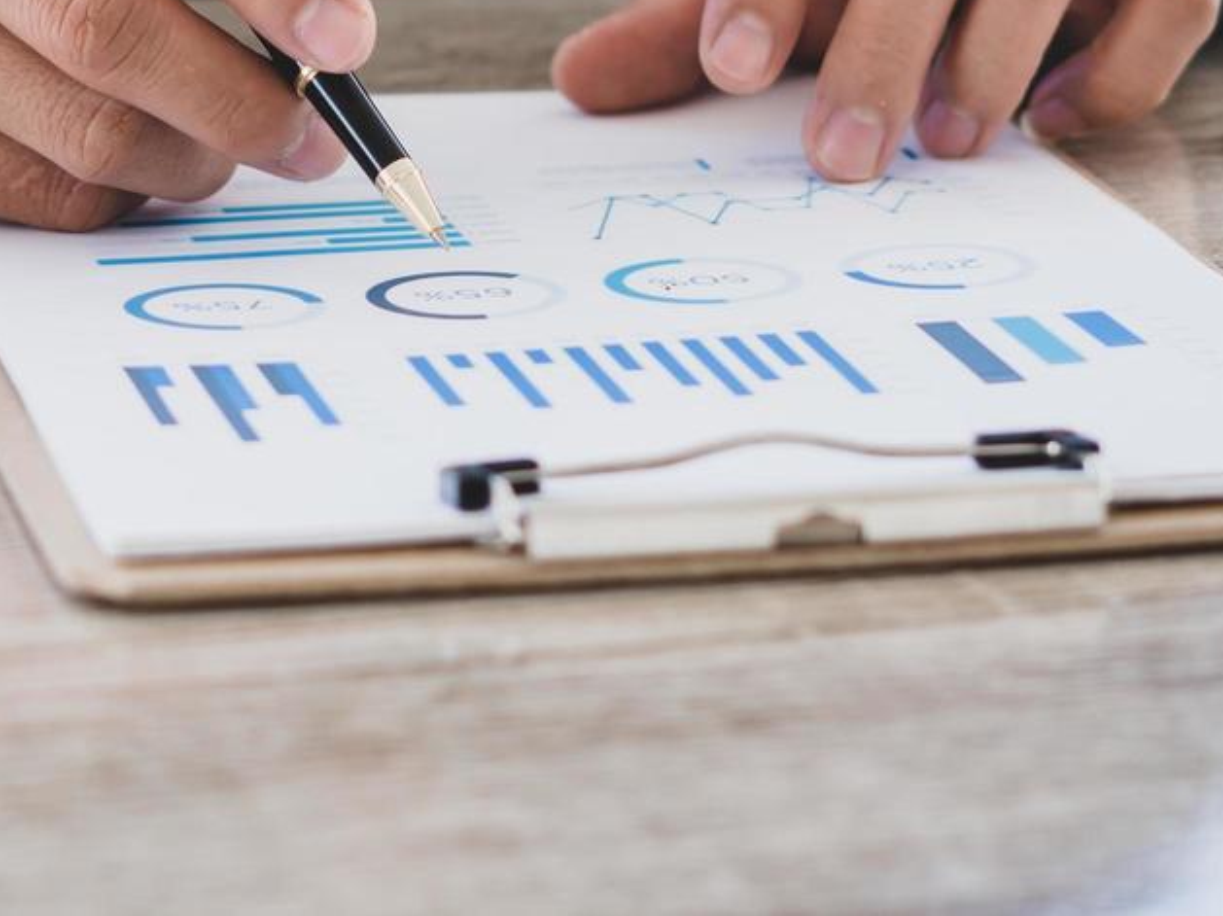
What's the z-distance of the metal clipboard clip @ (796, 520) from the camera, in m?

Roughly 0.577 meters.

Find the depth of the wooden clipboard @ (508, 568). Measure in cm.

Roughly 57.0 centimeters.

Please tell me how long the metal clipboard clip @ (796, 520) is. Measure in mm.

Roughly 92 millimeters.

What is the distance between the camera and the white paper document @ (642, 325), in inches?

Roughly 25.5 inches.

